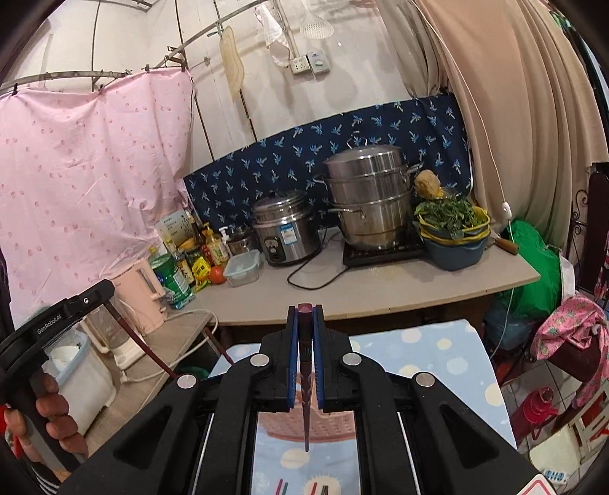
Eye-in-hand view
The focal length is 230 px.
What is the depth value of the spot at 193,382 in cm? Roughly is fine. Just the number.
6

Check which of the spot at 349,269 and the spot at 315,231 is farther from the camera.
spot at 315,231

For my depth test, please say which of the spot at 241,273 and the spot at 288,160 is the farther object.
spot at 288,160

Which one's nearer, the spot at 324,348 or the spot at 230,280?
spot at 324,348

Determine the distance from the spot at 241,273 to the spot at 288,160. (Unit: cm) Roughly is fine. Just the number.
55

